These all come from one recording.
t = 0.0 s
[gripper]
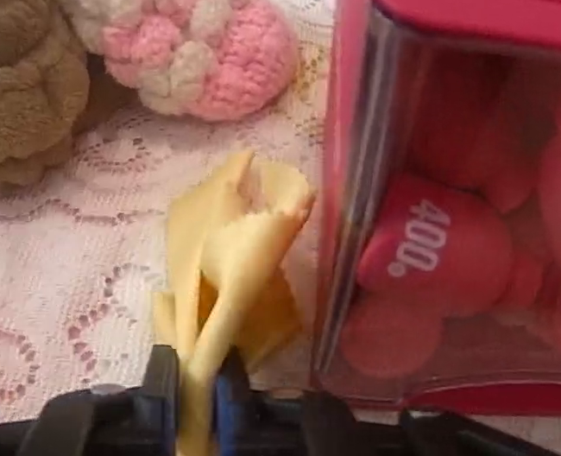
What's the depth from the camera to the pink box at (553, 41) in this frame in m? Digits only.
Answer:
0.079
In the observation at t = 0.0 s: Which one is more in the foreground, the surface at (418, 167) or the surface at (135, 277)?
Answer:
surface at (418, 167)
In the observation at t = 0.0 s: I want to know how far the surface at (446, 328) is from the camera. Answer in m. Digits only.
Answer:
0.139
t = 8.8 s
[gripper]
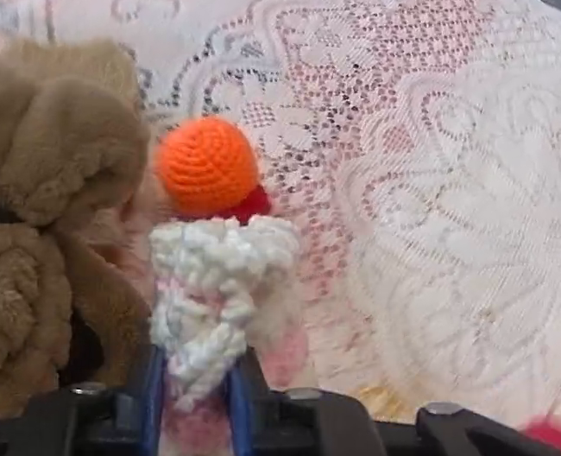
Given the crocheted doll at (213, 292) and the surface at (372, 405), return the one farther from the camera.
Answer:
surface at (372, 405)
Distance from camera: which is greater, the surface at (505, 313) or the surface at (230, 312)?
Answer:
surface at (505, 313)
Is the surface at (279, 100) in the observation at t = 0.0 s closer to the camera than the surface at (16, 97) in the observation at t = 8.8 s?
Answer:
no
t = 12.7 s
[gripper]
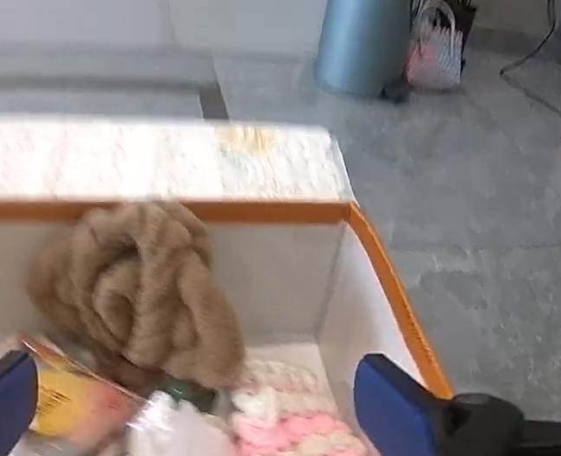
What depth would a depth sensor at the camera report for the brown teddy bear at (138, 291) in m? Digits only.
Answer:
0.304
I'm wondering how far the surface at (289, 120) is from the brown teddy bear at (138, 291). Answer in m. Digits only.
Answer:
1.284
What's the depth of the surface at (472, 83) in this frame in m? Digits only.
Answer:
1.944
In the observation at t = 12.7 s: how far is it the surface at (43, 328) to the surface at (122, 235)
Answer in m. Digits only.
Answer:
0.099
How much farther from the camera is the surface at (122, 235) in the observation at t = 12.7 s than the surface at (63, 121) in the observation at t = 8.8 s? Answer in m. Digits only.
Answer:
0.137
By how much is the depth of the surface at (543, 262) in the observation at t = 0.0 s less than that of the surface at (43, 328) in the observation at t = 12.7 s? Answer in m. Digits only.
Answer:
0.236
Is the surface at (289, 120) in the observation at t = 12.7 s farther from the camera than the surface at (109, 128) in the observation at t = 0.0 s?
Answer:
yes
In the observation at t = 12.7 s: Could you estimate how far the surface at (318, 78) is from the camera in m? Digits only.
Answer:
1.752
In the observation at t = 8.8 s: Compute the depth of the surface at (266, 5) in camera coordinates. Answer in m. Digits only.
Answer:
0.355
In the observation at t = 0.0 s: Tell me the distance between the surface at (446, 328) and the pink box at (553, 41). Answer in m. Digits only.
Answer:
0.076
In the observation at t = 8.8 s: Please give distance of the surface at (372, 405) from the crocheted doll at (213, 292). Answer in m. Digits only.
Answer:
0.136
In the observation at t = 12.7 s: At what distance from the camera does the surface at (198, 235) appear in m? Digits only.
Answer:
0.312
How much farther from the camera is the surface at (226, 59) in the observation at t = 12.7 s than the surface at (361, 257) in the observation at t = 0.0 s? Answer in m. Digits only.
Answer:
1.641
